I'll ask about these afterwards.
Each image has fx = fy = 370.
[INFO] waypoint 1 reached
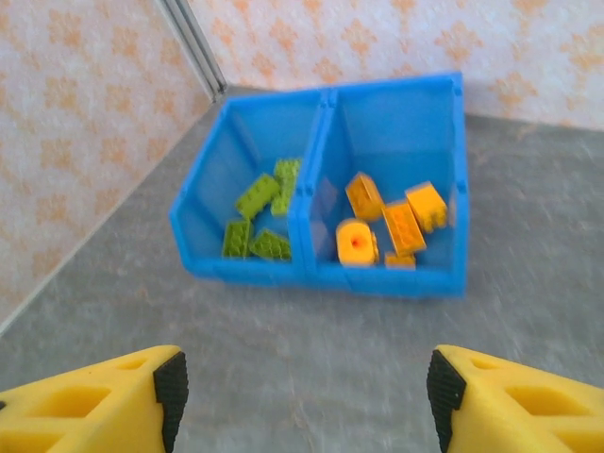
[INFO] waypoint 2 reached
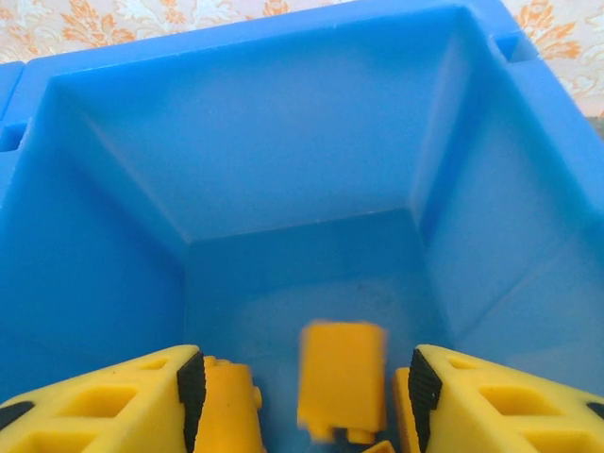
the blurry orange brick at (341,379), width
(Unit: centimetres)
~3.3 cm
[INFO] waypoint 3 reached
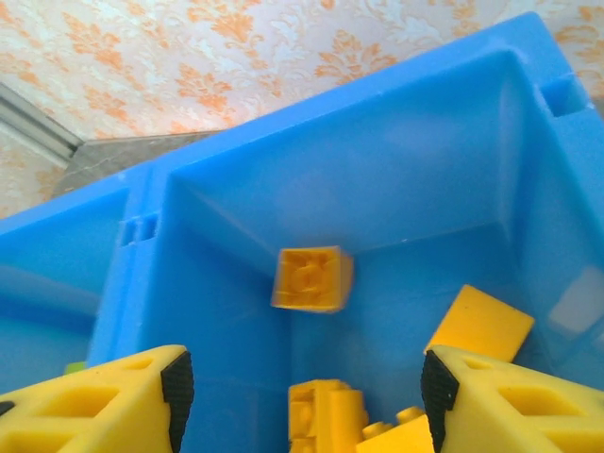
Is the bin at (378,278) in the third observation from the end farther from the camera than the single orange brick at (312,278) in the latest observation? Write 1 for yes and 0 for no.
1
